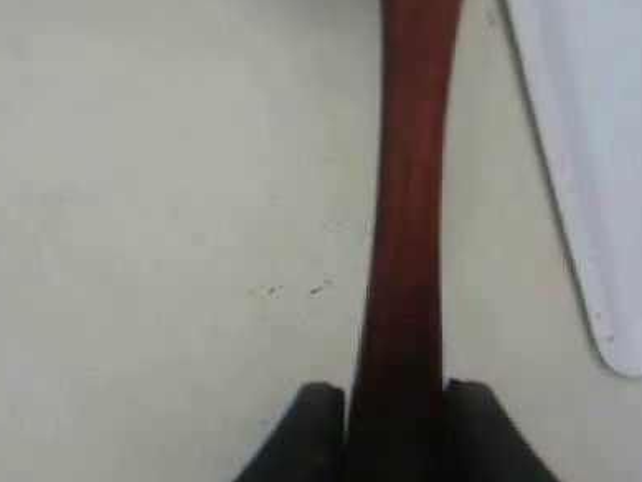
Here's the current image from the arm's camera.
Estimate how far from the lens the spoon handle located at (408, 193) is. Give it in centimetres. 10.3
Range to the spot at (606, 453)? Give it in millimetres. 331
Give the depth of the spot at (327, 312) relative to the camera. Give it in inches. 10.2
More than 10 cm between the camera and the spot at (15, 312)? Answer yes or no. Yes
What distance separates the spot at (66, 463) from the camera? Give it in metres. 0.259
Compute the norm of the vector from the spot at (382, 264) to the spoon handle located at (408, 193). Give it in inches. 0.4
